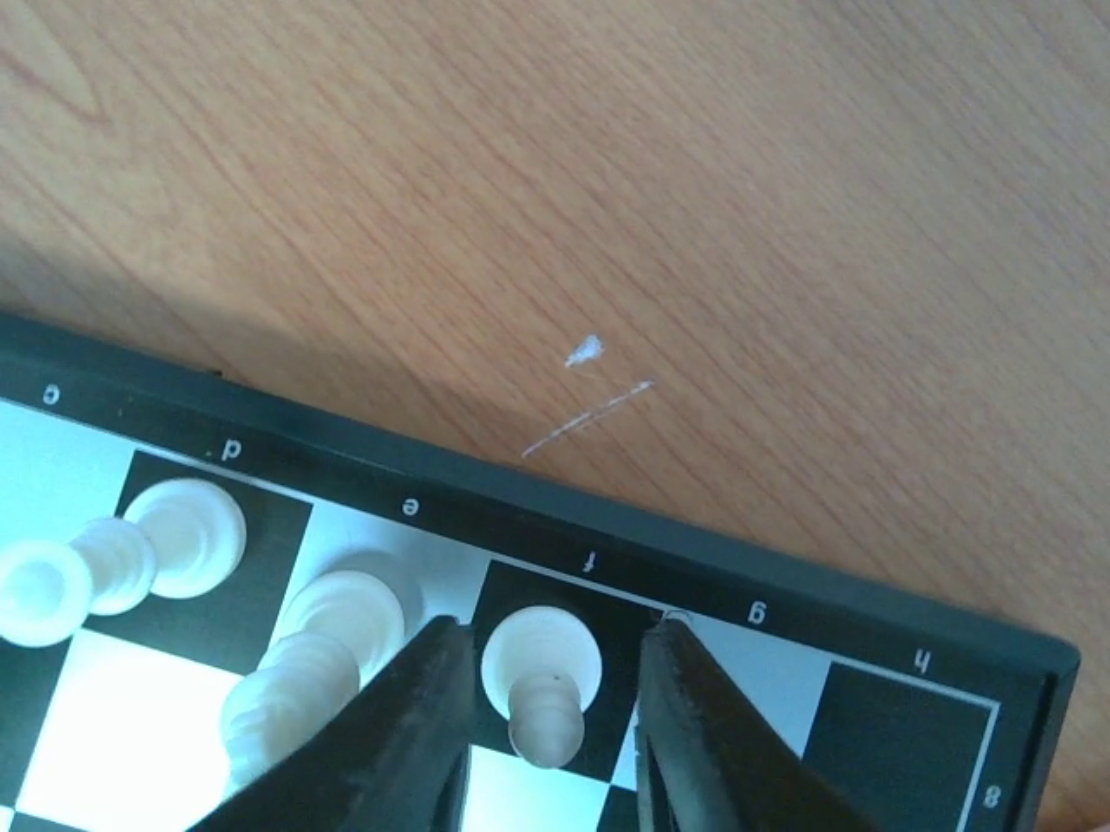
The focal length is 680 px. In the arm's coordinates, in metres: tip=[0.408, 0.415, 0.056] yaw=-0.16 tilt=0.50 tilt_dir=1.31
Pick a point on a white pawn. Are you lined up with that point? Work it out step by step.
White pawn: pixel (541, 659)
Going straight down, the gripper lands at: (559, 631)
Error right in the image: about -0.002 m
Error up in the image: about -0.004 m
Image right, in the arm's axes = (cos(yaw), sin(yaw)) = (cos(-0.16), sin(-0.16)) = (0.987, -0.159)
Image up, in the arm's axes = (-sin(yaw), cos(yaw)) = (0.159, 0.987)
Move = error right * image right + error up * image up = -0.002 * (0.987, -0.159) + (-0.004) * (0.159, 0.987) = (-0.003, -0.004) m
Target = tip + move = (0.408, 0.415) + (-0.003, -0.004) = (0.405, 0.411) m
Distance to move = sqrt((-0.003)^2 + (-0.004)^2) = 0.005 m
Lined up (within 0.02 m)? 0.005 < 0.02, so yes
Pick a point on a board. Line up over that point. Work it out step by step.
Board: pixel (923, 702)
Going straight down, the gripper lands at: (559, 631)
Error right in the image: about 0.065 m
Error up in the image: about -0.016 m
Image right, in the arm's axes = (cos(yaw), sin(yaw)) = (cos(-0.16), sin(-0.16)) = (0.987, -0.159)
Image up, in the arm's axes = (-sin(yaw), cos(yaw)) = (0.159, 0.987)
Move = error right * image right + error up * image up = 0.065 * (0.987, -0.159) + (-0.016) * (0.159, 0.987) = (0.062, -0.026) m
Target = tip + move = (0.408, 0.415) + (0.062, -0.026) = (0.470, 0.389) m
Distance to move = sqrt(0.062^2 + (-0.026)^2) = 0.067 m
Lined up before moving (within 0.02 m)? 0.067 >= 0.02, so no
